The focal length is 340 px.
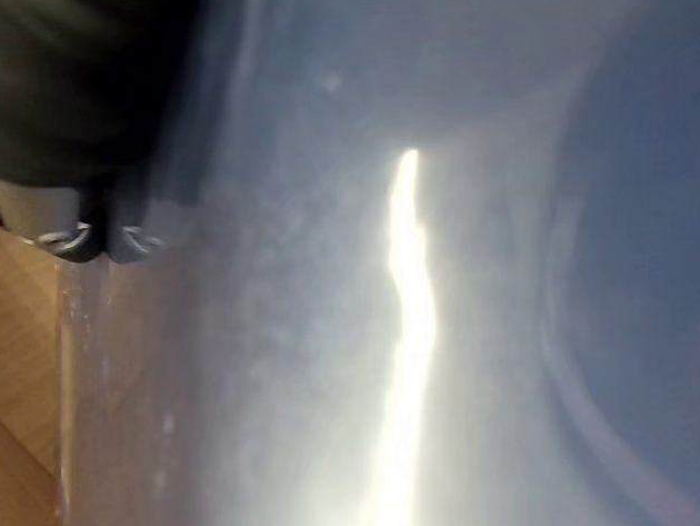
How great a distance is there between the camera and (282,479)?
2.43 inches

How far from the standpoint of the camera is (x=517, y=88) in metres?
0.049

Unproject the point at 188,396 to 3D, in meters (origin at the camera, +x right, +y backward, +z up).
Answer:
(-0.033, -0.066, -0.027)

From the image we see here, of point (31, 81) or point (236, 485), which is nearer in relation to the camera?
point (31, 81)

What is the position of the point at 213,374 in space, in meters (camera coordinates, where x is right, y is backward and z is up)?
(-0.027, -0.065, -0.022)

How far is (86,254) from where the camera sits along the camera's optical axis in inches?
2.74

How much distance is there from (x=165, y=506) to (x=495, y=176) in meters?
0.088

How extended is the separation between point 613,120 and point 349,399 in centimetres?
5.8

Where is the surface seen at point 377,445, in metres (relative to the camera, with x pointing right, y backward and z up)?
(0.005, -0.060, -0.033)

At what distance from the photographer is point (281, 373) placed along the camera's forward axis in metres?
0.065

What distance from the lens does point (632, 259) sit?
0.153 feet

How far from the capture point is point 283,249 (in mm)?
62

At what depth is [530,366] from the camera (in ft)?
0.179

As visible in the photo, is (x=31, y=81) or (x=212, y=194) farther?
(x=212, y=194)

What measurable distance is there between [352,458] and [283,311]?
0.097 ft

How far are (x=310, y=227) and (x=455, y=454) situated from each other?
0.149ft

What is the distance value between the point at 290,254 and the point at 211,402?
34 mm

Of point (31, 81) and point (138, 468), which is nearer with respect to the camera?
point (31, 81)

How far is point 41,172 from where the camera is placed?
0.052 m

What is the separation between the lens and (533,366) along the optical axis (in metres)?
0.055
